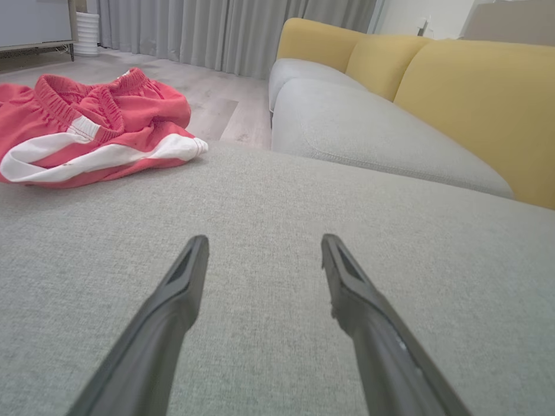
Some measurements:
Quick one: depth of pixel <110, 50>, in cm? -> That's 326.6 centimetres.
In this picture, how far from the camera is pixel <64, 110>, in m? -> It's 0.248 metres away.
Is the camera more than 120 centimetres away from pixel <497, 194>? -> no
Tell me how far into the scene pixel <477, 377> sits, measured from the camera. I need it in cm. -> About 18.1 centimetres from the camera.
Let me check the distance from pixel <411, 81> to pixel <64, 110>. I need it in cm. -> Roughly 156.3 centimetres in a straight line.
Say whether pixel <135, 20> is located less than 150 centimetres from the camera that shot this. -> no
